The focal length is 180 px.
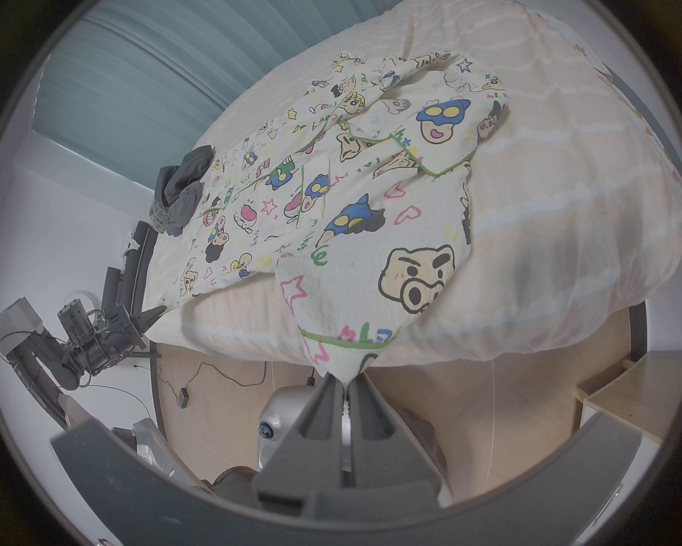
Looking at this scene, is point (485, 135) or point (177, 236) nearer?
point (485, 135)

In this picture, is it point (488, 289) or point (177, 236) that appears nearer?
point (488, 289)

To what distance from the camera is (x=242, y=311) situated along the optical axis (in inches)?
8.86

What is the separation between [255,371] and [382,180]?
0.918 metres

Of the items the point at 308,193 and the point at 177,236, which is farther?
the point at 177,236

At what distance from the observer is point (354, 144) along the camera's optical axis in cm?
18.2

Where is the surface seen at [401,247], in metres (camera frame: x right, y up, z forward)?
(0.037, 0.016, 0.109)

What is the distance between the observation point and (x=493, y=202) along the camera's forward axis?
116 millimetres

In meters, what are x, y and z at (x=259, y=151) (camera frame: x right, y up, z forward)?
(-0.166, 0.248, 0.316)

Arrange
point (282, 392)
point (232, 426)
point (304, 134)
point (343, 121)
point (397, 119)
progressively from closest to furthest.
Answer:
point (397, 119)
point (343, 121)
point (304, 134)
point (282, 392)
point (232, 426)

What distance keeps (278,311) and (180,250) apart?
471 mm

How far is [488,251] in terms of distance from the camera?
0.115m

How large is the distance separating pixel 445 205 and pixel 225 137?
83.6cm

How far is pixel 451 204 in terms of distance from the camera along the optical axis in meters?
0.115

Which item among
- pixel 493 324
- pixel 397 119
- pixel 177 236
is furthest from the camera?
pixel 177 236

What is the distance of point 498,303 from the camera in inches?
4.29

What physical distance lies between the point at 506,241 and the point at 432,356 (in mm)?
112

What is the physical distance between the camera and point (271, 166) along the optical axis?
269 millimetres

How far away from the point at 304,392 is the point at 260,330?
27.2cm

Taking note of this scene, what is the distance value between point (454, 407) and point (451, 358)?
1.471 ft

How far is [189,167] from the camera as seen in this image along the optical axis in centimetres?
48.2

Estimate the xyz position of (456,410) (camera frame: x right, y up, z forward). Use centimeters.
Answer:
(32.6, -38.5, 38.8)

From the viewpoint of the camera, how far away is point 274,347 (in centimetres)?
20.3
